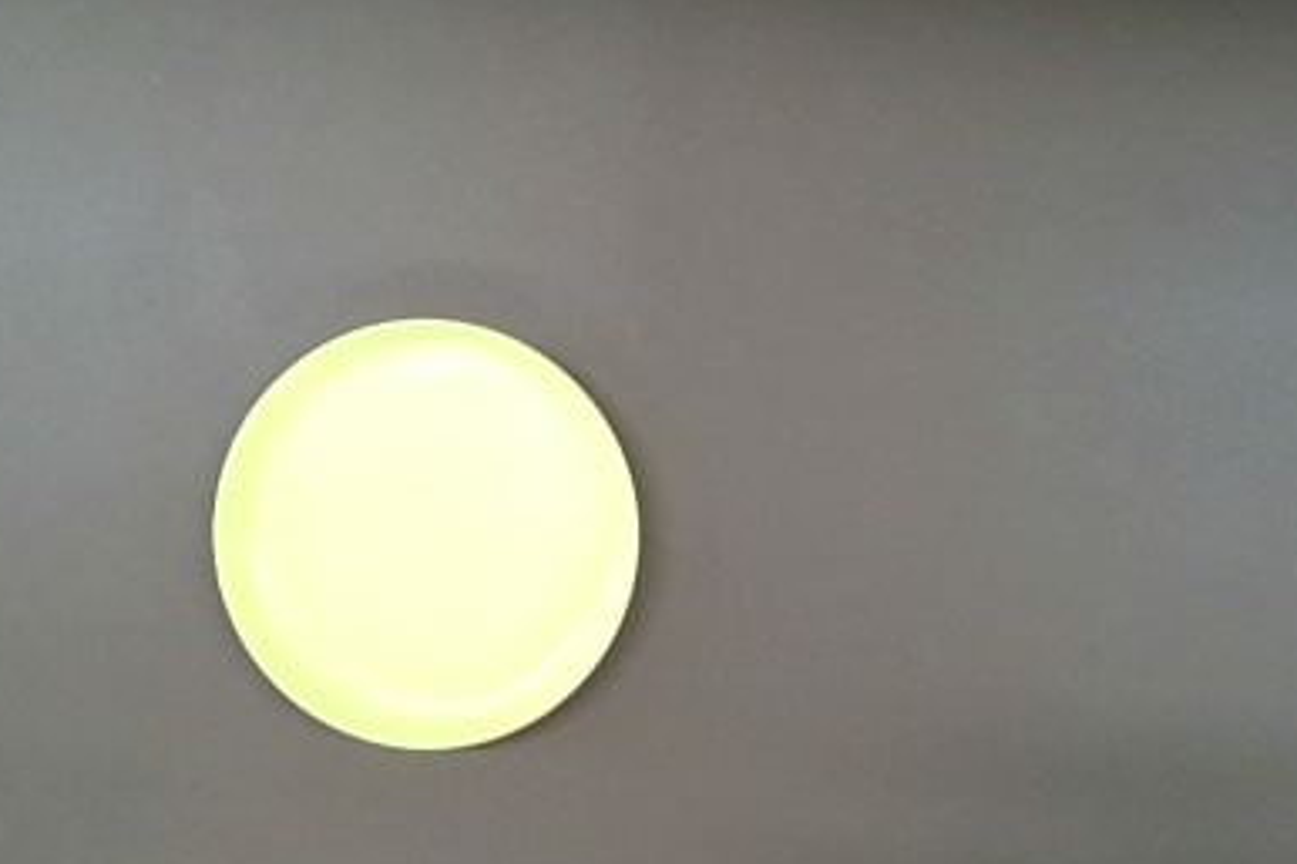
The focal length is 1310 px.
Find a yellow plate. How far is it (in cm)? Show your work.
Position in the image: (425, 512)
Edges: (425, 321), (425, 748)
Size in the image = 748 - 321 = 427 px
Real size ~ 18.7 cm
Depth = focal length * real size / size in the image = 1310 * 18.7 / 427 = 57.4 cm
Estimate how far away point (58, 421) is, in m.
0.59
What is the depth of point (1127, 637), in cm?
55.1
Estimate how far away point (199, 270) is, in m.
0.59
